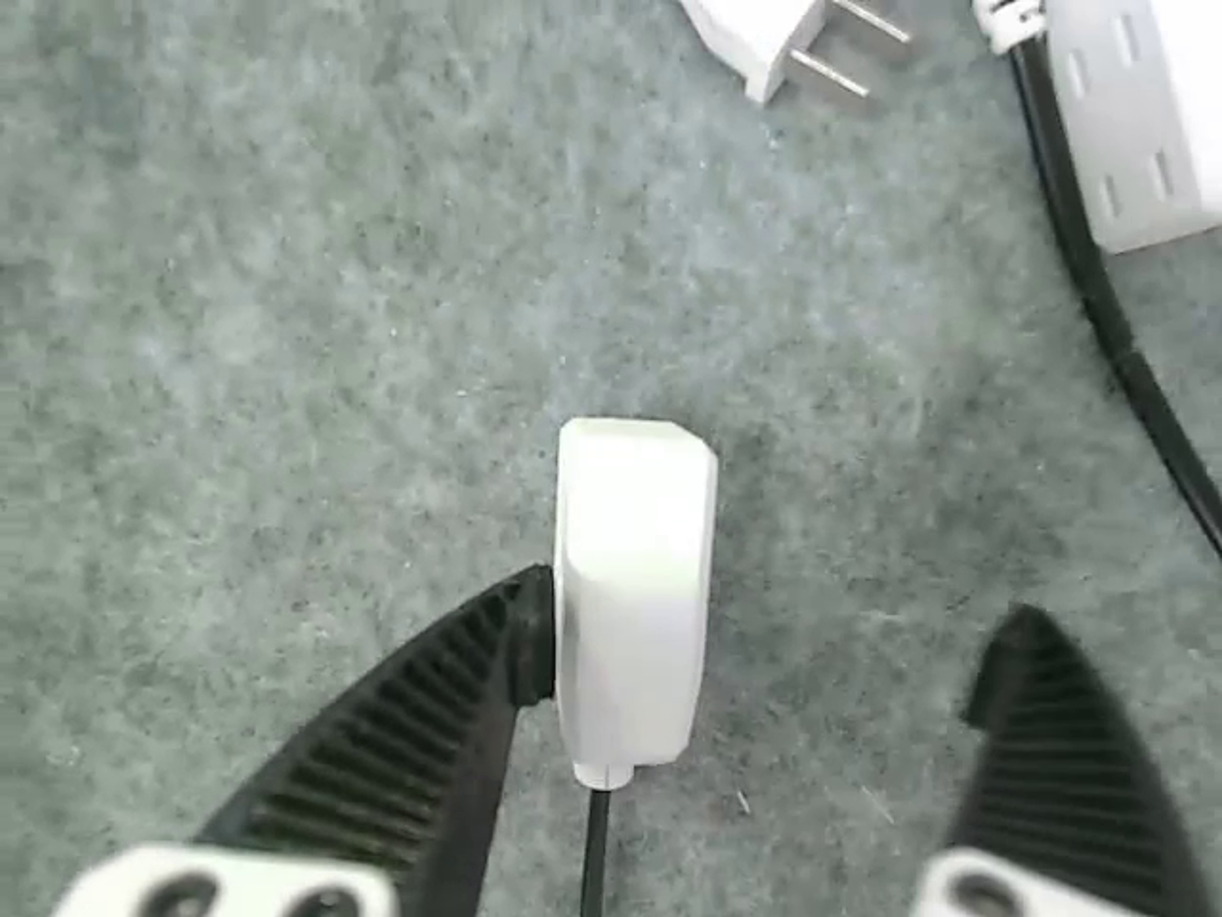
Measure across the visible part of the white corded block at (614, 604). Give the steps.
True size: about 2.2 cm
Opposite edges: (554, 601), (707, 609)
Size in the image = sqrt((707 - 554)^2 + (609 - 601)^2) = 153 px
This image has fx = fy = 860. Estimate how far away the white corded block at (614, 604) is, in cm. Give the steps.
Distance from the camera = focal length * true size / size in the image = 860 * 2.2 / 153 = 12.4 cm
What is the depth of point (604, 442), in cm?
12.1
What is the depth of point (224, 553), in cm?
14.7
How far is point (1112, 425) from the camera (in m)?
0.161
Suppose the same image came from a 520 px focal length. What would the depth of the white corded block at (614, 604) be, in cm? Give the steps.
Distance from the camera = focal length * true size / size in the image = 520 * 2.2 / 153 = 7.5 cm
